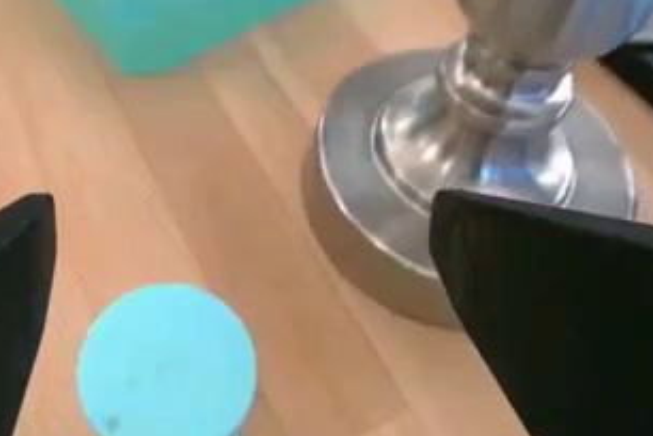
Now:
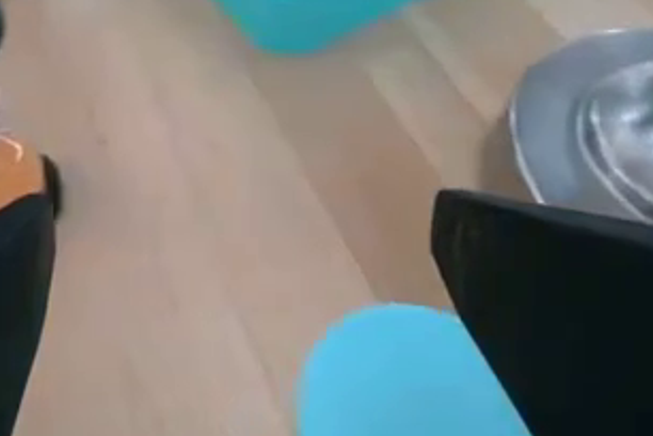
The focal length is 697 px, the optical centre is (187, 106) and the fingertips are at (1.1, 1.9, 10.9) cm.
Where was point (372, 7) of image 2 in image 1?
[222, 31]
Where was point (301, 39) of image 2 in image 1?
[157, 61]
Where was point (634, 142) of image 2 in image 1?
[409, 148]
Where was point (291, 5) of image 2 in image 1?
[147, 33]
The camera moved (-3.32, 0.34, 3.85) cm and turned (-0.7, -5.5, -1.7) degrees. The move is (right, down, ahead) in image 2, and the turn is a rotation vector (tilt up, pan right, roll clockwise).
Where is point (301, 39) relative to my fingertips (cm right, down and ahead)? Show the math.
In image 1: (157, 61)
Lens distortion: small
Without the rotation = (157, 61) rotated by (0.7, 5.5, 1.7) degrees = (225, 53)
Shift in x = 225 - 301 = -76 px
Pixels from centre = 225 - 187 = 38 px
Depth = (focal length × move right - pixels from centre × move ahead) / shift = (697 × (-3.32) - 38 × 3.85) / (-76) = (-2314.04 - 146.3) / (-76) = -2460.34 / (-76) = 32.4 cm
Right of the camera = (x - centre x) × depth / focal length = (301 - 187) × 32.4 / 697 = 5.3 cm
Down from the camera = (y - centre y) × depth / focal length = (39 - 106) × 32.4 / 697 = -3.1 cm
From the fingertips = (right, down, depth) - fingertips = (5.3, -3.1, 32.4) - (1.1, 1.9, 10.9) = (4.2, -5.0, 21.5) cm
Would closing now pinch that exact spot? no
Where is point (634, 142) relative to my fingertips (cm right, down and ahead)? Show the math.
In image 1: (409, 148)
Lens distortion: small
Without the rotation = (409, 148) rotated by (0.7, 5.5, 1.7) degrees = (484, 149)
Shift in x = 484 - 634 = -150 px
Pixels from centre = 484 - 187 = 297 px
Depth = (focal length × move right - pixels from centre × move ahead) / shift = (697 × (-3.32) - 297 × 3.85) / (-150) = (-2314.04 - 1143.45) / (-150) = -3457.49 / (-150) = 23.0 cm
Right of the camera ≈ 14.9 cm
Down from the camera ≈ 1.2 cm
From the fingertips = (right, down, depth) - fingertips = (14.9, 1.2, 23.0) - (1.1, 1.9, 10.9) = (13.8, -0.7, 12.1) cm
Would closing now pinch that exact spot? no
